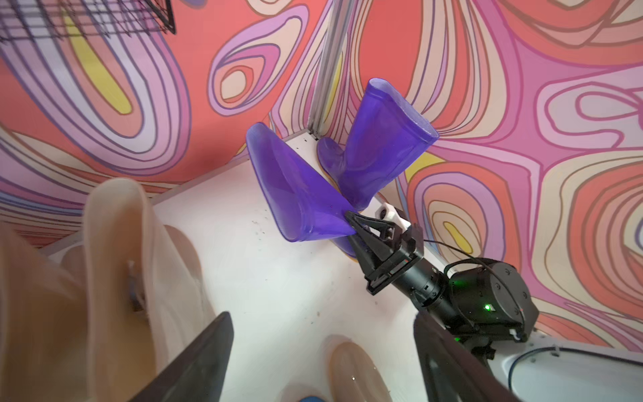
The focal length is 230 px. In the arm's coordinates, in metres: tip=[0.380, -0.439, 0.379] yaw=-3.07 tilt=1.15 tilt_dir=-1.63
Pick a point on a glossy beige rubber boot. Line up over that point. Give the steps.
Glossy beige rubber boot: pixel (358, 384)
Spot straight below the gripper: (264, 370)
Error right in the picture ≈ 0.143 m
Error up in the picture ≈ -0.017 m
Picture right, in the arm's axes = (cos(yaw), sin(yaw)) = (cos(-3.07), sin(-3.07)) = (-0.997, -0.072)
Picture up, in the arm's axes = (-sin(yaw), cos(yaw)) = (0.072, -0.997)
Move = error right · picture right + error up · picture up = 0.143 · (-0.997, -0.072) + (-0.017) · (0.072, -0.997) = (-0.144, 0.007) m
New position = tip + move = (0.380, -0.439) + (-0.144, 0.007) = (0.236, -0.432) m
Length of the move = √((-0.144)² + 0.007²) = 0.144 m
Lined up to begin with (within 0.02 m)? 0.144 ≥ 0.02, so no
